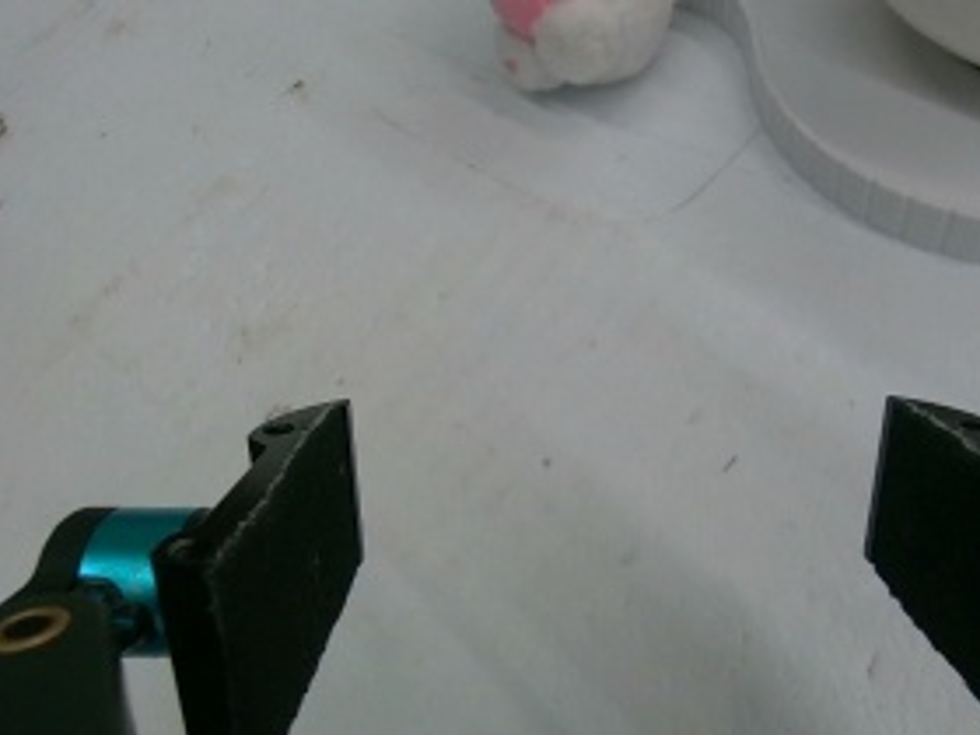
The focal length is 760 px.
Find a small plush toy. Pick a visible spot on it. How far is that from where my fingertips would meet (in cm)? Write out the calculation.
Where the fingertips would meet: at (594, 463), depth ≈ 11.2 cm
Small plush toy: at (575, 43), depth ≈ 21.5 cm
Forward = object depth - fingertip depth = 21.5 - 11.2 = 10.3 cm
Right of the fingertips ≈ 0.3 cm
Down from the fingertips ≈ -11.3 cm
Distance = sqrt(forward^2 + right^2 + down^2) = sqrt(10.3^2 + 0.3^2 + (-11.3)^2) = 15.3 cm
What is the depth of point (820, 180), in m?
0.204
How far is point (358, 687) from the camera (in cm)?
17.5
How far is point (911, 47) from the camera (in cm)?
20.5
